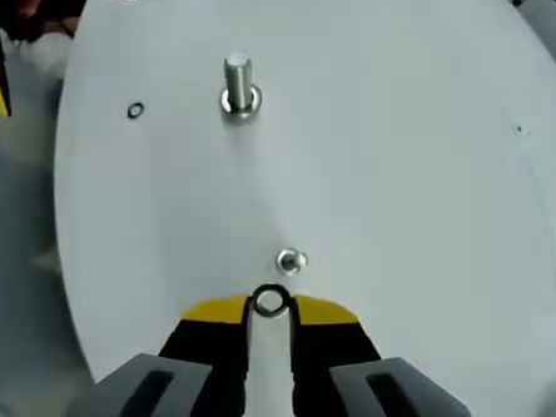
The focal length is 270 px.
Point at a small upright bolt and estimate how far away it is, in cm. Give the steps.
Position in the image: (291, 262)
Edge pixels: (277, 267), (305, 253)
Size in the image = √((305 - 277)² + (267 - 253)²) = 31 px
Actual size ≈ 2.4 cm
Distance from the camera = focal length × actual size / size in the image = 270 × 2.4 / 31 = 20.9 cm
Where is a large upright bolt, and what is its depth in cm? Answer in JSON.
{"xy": [239, 83], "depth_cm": 18.8}
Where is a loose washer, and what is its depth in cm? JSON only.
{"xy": [135, 112], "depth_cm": 23.8}
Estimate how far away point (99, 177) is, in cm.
21.7
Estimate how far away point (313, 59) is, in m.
0.257
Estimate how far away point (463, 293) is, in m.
0.182
